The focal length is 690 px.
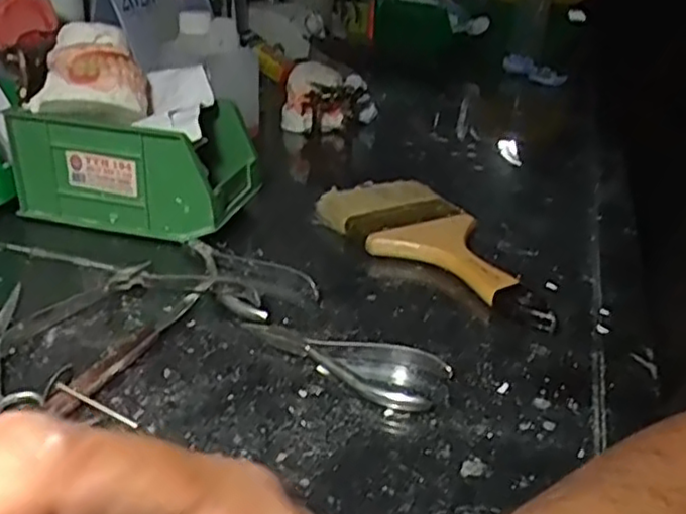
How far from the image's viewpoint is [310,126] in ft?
2.558

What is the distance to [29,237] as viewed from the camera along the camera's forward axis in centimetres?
54.7

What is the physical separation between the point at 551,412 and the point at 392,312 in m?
0.125

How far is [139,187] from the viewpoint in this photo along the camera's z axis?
1.700 feet

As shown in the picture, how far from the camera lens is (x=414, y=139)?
0.772 metres

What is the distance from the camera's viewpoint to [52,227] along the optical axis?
21.59 inches

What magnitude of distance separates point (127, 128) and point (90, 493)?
0.432 m

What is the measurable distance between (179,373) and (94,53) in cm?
26.6

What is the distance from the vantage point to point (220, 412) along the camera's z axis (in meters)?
0.354

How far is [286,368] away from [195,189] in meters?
0.176

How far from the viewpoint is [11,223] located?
54.5 cm

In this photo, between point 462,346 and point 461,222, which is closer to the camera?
point 462,346

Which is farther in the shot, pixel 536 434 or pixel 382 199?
pixel 382 199

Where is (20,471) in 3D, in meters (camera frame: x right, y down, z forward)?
(-0.047, 0.031, 0.102)

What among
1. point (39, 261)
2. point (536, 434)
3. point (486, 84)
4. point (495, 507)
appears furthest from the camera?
point (486, 84)

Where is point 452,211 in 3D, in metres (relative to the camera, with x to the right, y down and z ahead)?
(0.090, -0.038, 0.566)

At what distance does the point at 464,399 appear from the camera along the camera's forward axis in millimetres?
373

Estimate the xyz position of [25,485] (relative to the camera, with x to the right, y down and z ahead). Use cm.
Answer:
(-4.6, 3.3, 10.1)

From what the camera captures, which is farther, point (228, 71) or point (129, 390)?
point (228, 71)

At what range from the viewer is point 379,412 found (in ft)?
1.188

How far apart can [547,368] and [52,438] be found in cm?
33.8

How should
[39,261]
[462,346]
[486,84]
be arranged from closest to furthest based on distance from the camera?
[462,346] → [39,261] → [486,84]

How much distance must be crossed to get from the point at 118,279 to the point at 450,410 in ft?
0.761
